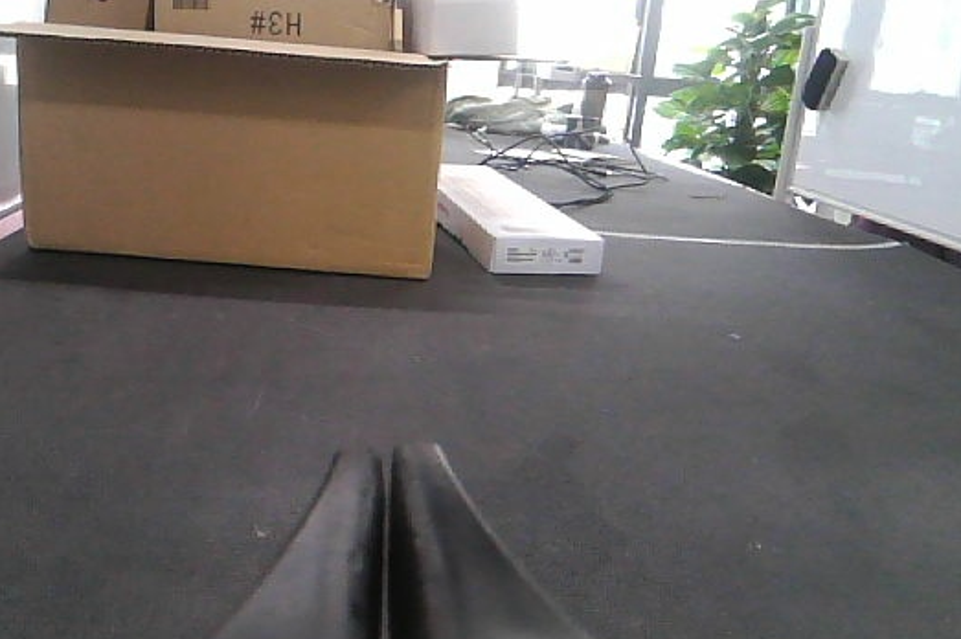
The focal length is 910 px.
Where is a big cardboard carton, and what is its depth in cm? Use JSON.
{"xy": [234, 156], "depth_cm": 96.1}
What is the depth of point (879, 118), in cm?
154.5
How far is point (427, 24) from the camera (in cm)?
87.7
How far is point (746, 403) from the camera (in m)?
0.719
